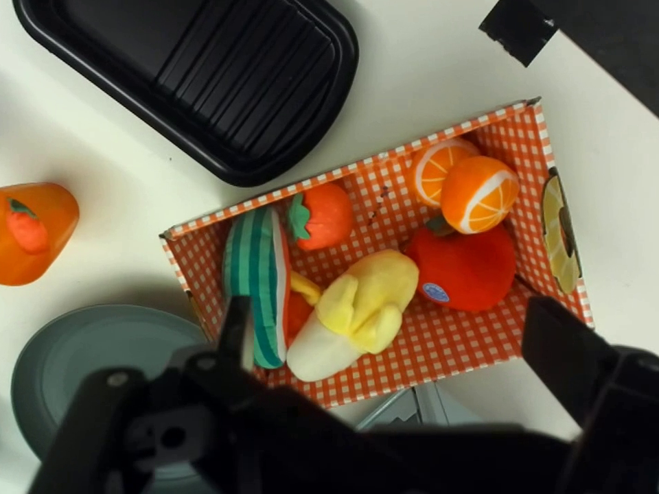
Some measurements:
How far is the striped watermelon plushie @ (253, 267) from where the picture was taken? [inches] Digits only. 14.8
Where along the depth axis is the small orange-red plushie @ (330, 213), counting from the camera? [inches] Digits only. 15.4
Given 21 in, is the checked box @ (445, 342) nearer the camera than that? yes
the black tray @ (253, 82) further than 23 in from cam no
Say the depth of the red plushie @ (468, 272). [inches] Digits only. 14.8
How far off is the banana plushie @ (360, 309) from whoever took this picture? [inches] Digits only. 14.8
